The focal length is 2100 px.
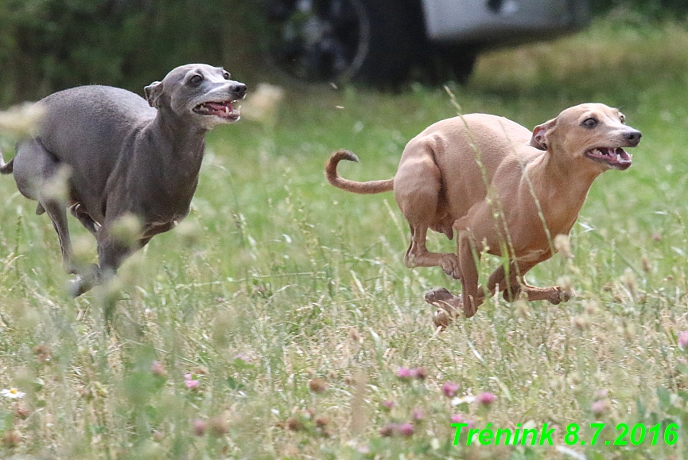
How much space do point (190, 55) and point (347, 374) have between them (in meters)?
14.6

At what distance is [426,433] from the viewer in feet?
19.5

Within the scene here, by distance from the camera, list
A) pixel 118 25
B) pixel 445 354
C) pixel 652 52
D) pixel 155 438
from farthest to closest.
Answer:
1. pixel 652 52
2. pixel 118 25
3. pixel 445 354
4. pixel 155 438

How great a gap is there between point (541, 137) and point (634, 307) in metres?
1.03

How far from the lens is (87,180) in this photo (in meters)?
8.71

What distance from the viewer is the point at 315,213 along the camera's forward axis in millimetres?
13055

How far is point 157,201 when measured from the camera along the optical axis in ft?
27.4

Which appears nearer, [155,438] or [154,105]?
[155,438]

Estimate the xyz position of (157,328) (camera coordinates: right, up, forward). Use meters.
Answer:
(-0.72, -0.38, 8.19)

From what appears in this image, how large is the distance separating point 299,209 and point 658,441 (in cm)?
419

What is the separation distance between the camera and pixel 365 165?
1600 centimetres

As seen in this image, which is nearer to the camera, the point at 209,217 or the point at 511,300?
the point at 511,300

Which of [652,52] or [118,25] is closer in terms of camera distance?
[118,25]

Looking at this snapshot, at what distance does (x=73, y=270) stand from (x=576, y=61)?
17952 millimetres

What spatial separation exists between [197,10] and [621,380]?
1513 cm

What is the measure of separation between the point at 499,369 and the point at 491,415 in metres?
0.73

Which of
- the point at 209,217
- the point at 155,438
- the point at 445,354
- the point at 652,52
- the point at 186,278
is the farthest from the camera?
the point at 652,52

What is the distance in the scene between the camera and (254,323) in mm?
7969

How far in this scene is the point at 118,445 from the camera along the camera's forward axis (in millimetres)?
6047

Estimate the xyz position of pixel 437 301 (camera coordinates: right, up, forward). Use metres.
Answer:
(0.37, -0.28, 8.38)

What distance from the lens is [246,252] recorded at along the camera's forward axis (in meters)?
7.46

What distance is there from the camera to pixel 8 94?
65.9 feet

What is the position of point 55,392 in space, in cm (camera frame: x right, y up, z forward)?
(-94, -53, 686)
